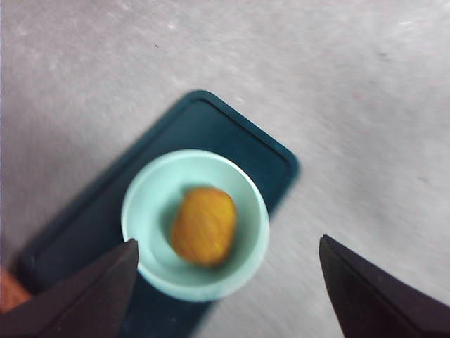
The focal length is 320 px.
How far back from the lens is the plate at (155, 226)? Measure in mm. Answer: About 317 millimeters.
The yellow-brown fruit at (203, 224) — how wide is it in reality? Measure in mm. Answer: roughly 56 millimeters
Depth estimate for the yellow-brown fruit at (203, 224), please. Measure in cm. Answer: Maybe 28.8 centimeters.
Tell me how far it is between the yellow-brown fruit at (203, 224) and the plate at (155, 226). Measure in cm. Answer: Just about 5.8 centimeters.
